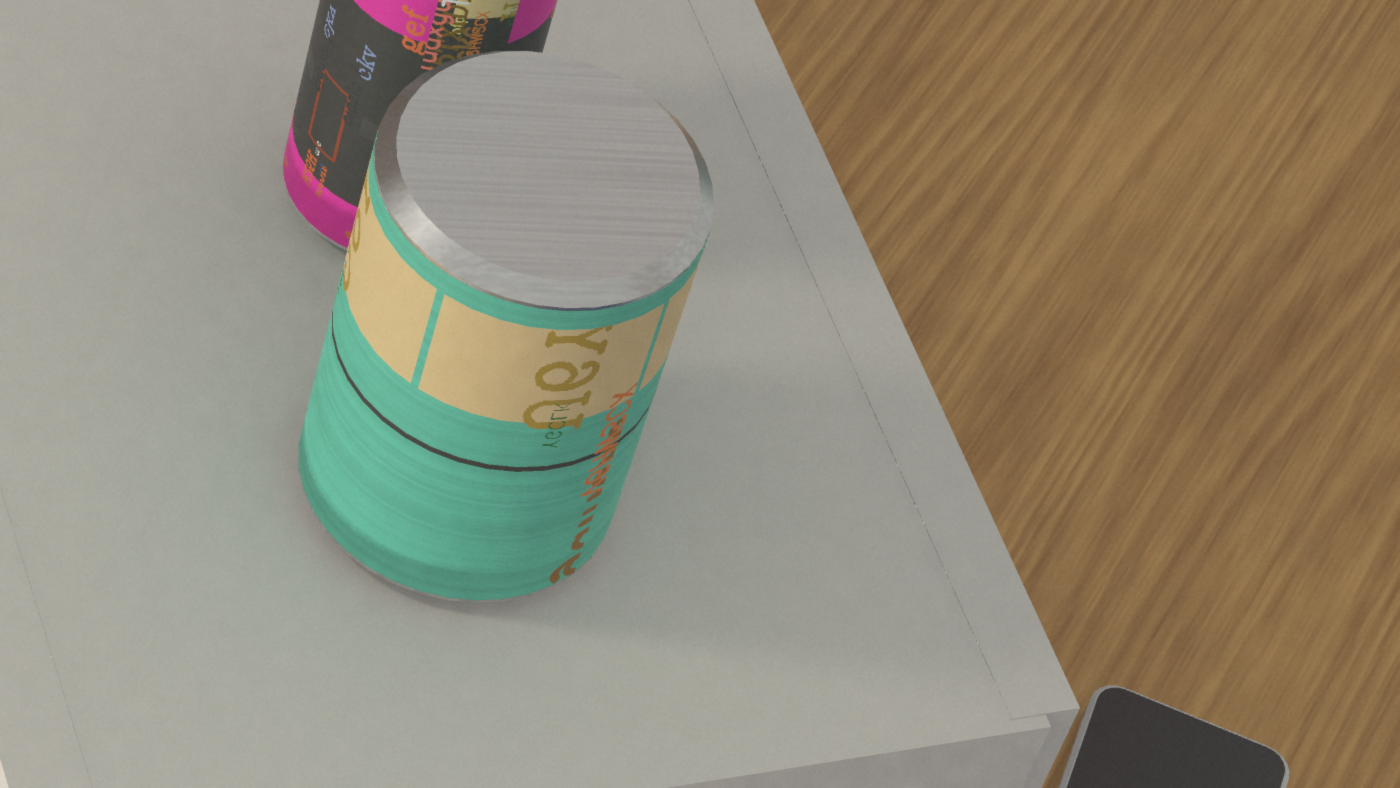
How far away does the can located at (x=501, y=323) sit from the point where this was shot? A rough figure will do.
1.0 m
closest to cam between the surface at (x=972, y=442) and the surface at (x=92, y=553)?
the surface at (x=92, y=553)
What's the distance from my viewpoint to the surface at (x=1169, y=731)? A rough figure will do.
1.5 m
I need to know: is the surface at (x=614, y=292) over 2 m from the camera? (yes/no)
no
